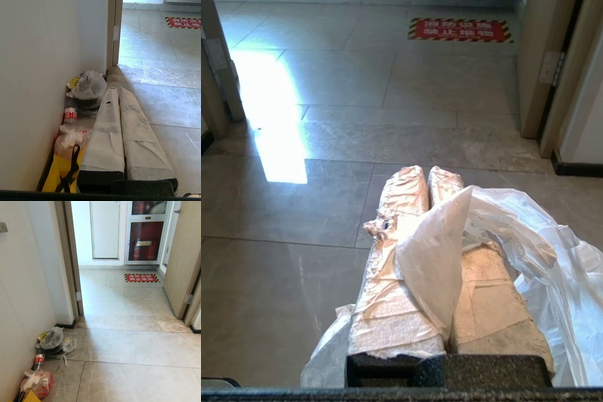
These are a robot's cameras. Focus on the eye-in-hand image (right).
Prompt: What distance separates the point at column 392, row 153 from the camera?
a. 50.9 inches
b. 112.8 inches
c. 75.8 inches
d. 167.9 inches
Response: a.

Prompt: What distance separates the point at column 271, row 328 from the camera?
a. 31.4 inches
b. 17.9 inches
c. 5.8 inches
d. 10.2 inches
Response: a.

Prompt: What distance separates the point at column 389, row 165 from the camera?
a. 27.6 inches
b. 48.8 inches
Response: b.

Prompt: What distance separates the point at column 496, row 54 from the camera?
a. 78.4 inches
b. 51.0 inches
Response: a.

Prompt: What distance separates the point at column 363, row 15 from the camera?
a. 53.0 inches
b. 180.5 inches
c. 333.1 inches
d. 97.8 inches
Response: d.

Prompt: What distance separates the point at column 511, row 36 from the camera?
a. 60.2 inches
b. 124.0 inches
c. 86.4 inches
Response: c.

